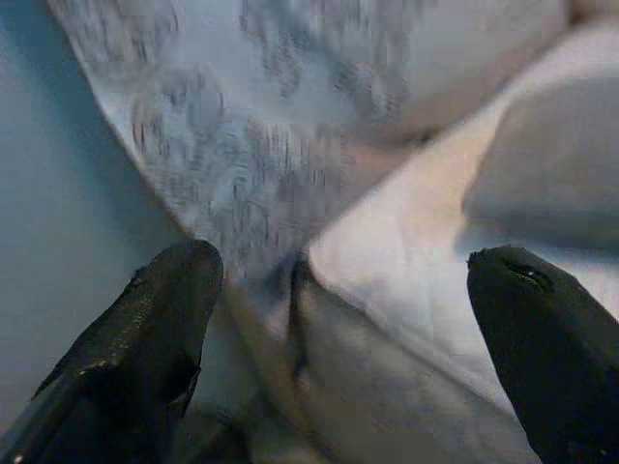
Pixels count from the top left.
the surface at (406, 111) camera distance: 56.4 cm
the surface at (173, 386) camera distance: 7.2 cm
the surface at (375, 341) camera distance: 46.5 cm
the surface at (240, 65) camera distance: 42.2 cm
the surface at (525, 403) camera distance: 7.9 cm
